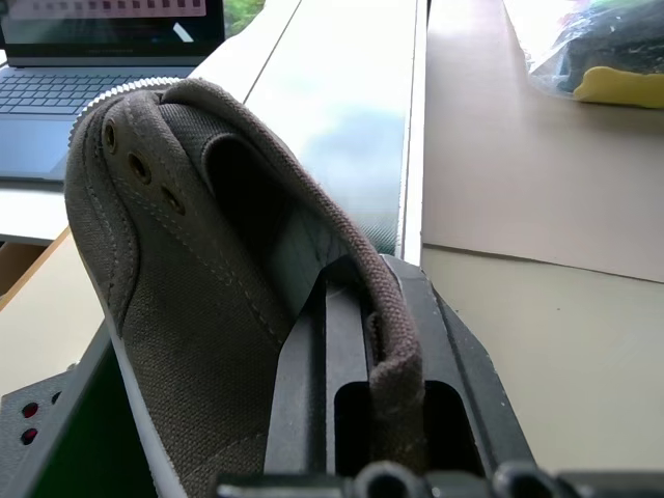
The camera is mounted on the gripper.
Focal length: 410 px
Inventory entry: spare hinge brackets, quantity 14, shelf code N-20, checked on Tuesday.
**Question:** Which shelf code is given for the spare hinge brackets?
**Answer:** N-20

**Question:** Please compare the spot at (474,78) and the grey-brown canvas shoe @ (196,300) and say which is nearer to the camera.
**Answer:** Measured from the camera, the closer of the spot at (474,78) and the grey-brown canvas shoe @ (196,300) is the grey-brown canvas shoe @ (196,300).

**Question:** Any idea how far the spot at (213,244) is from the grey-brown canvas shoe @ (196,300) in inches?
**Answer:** distance from the spot at (213,244) to the grey-brown canvas shoe @ (196,300) is roughly 0.6 inches

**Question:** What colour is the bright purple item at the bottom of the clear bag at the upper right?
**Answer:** Yellow

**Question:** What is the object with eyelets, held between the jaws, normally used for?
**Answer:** Wearing on the foot

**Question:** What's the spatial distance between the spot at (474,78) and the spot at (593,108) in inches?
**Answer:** The vector from the spot at (474,78) to the spot at (593,108) has a length of 3.8 inches.

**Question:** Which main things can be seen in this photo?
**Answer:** A grey-brown canvas shoe held by a dark gripper, a laptop, a long glossy panel and a clear plastic bag with things inside are in view.

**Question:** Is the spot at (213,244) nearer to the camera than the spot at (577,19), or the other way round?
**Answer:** Measured from the camera, the closer of the spot at (577,19) and the spot at (213,244) is the spot at (213,244).

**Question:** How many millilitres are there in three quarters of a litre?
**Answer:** There are 750 millilitres in three quarters of a litre.

